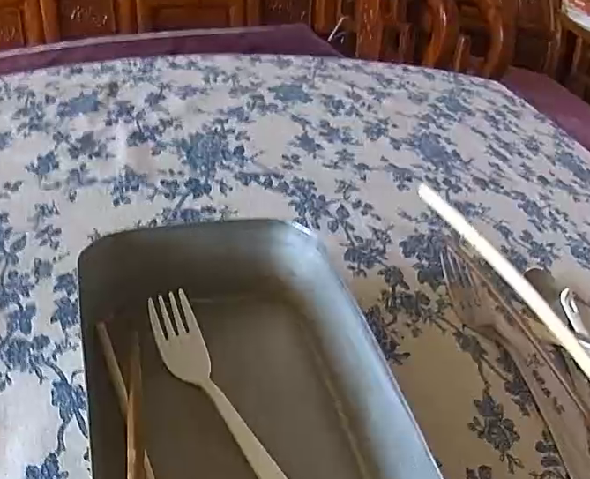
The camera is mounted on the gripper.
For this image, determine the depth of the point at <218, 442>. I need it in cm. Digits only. 23.1
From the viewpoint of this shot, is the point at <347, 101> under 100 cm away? yes
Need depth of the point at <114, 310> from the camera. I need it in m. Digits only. 0.278
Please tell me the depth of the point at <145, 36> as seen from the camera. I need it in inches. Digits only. 46.4
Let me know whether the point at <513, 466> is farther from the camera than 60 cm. no
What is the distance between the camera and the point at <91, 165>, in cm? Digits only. 42.7
